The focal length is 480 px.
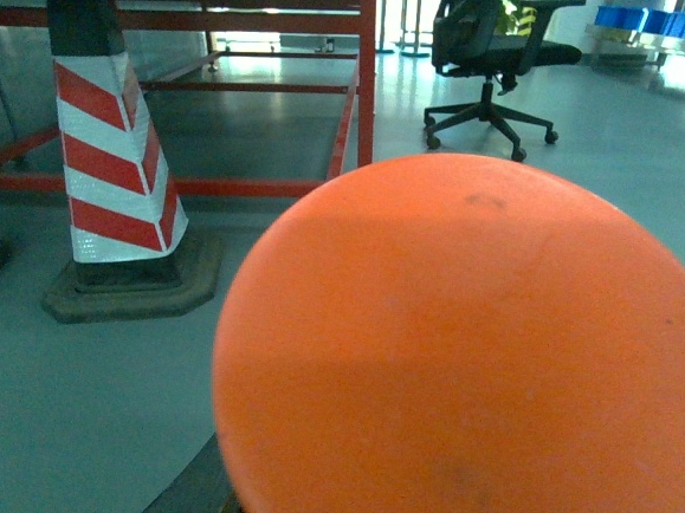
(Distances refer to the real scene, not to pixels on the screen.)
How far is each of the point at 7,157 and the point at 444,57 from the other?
5.327 feet

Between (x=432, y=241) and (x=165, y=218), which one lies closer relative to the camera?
(x=432, y=241)

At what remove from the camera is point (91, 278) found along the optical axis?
108.0 centimetres

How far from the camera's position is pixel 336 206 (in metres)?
0.082

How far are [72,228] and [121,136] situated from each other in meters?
0.233

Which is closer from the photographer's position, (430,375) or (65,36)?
(430,375)

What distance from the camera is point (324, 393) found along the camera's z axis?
6.5 cm

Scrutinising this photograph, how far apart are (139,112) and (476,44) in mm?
1329

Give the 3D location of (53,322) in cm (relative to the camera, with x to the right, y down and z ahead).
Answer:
(-61.8, 14.1, 104.7)

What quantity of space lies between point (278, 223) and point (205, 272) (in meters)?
1.119

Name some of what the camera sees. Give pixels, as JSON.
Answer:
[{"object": "large orange disc", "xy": [475, 358]}]

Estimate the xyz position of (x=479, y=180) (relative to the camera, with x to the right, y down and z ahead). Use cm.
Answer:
(2.4, -1.3, 8.3)

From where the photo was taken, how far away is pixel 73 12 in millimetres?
890

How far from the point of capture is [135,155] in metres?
0.992

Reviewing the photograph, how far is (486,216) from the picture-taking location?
78 mm

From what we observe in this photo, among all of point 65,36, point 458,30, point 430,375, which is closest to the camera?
point 430,375

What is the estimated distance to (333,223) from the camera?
0.260 feet

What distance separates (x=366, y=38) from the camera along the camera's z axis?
3.674 ft
